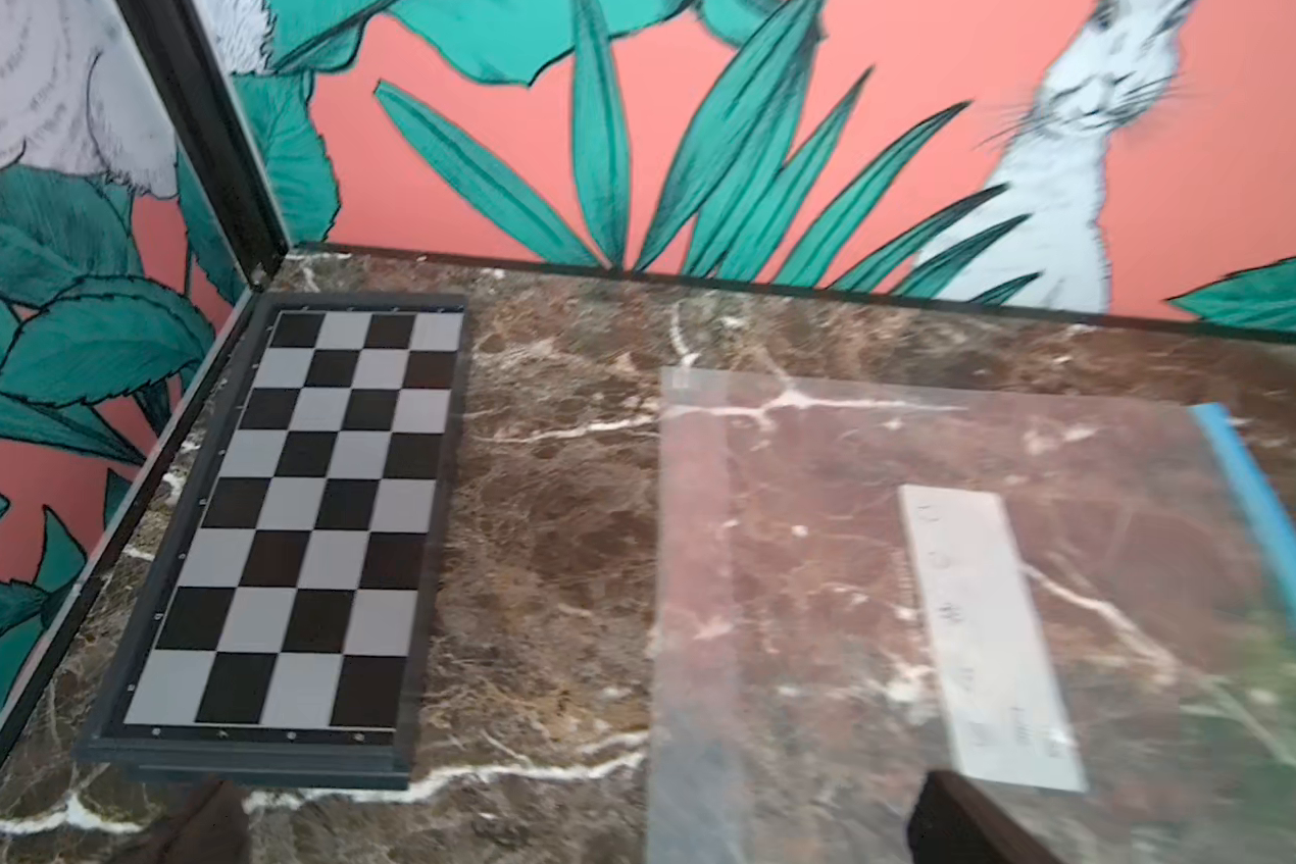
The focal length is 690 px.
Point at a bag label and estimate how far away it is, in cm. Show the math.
Pixel: (990, 631)
Edges: (929, 652), (1041, 628)
Size in the image = √((1041 - 929)² + (652 - 628)²) = 115 px
Real size ≈ 5.8 cm
Depth = focal length · real size / size in the image = 690 · 5.8 / 115 = 34.8 cm
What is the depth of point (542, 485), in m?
0.382
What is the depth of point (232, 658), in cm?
29.1
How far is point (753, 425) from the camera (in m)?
0.405
